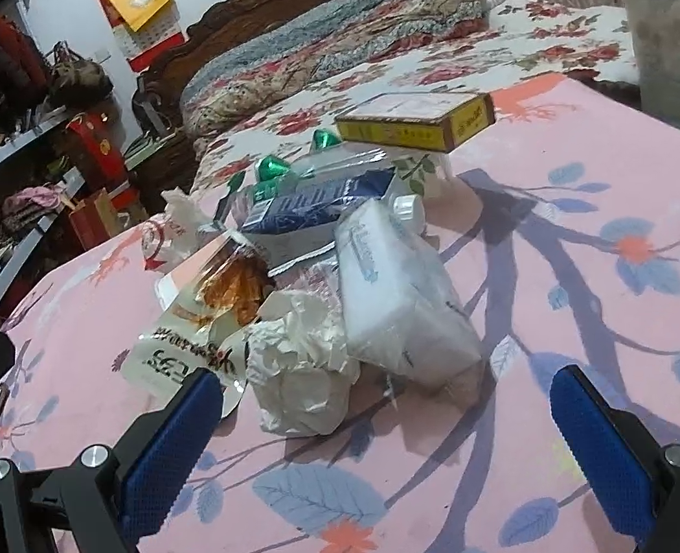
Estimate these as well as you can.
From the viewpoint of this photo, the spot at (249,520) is 17.5 centimetres away.
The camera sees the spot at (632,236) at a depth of 21.2 centimetres.
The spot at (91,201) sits 154.9 centimetres from the camera.
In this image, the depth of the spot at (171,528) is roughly 18.3 centimetres.
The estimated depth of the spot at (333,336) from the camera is 17.9 centimetres.
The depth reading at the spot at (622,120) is 32.3 centimetres.
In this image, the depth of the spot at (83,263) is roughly 64.6 centimetres.
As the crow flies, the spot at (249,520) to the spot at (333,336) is 10.9 centimetres.
